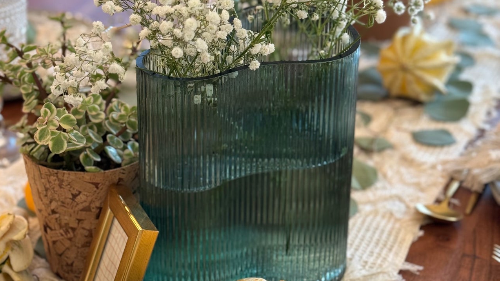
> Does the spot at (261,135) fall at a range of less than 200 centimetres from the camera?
yes
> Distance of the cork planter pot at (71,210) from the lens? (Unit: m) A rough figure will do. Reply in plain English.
The distance between the lens and the cork planter pot at (71,210) is 0.79 metres.
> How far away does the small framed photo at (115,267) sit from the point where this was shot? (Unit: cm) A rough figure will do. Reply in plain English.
Along the camera's viewing axis, the small framed photo at (115,267) is 75 centimetres out.
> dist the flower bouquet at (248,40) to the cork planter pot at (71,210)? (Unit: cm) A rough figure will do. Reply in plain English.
The distance from the flower bouquet at (248,40) to the cork planter pot at (71,210) is 17 centimetres.
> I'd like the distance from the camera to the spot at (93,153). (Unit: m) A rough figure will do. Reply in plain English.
The distance between the lens and the spot at (93,153) is 0.78 metres.
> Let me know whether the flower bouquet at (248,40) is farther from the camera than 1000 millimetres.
no
